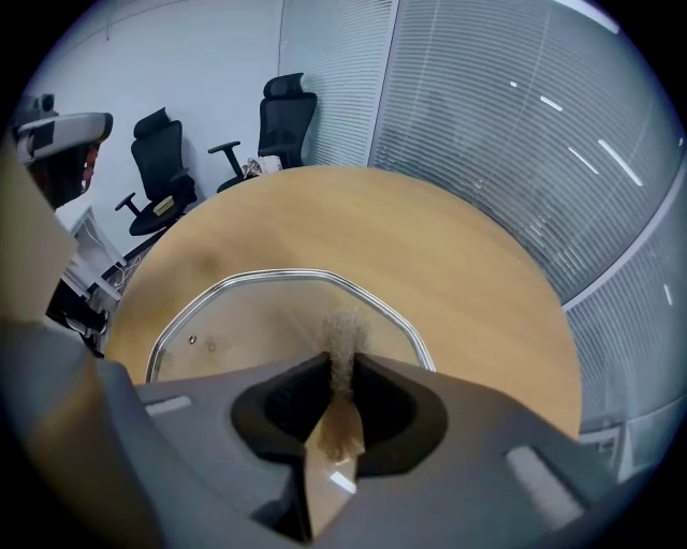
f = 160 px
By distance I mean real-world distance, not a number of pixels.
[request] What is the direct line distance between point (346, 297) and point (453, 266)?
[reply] Approximately 20.5 centimetres
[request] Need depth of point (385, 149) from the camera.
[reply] Approximately 66.7 centimetres
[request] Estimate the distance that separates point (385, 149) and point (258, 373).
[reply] Approximately 92.4 centimetres
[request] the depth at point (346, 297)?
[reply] Approximately 19.1 centimetres
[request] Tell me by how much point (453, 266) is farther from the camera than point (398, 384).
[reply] Approximately 19.2 centimetres
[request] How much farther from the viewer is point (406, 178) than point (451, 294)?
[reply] Approximately 29.8 centimetres
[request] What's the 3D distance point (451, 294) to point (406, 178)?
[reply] Approximately 48.3 centimetres
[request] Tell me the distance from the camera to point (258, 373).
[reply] Approximately 6.7 centimetres
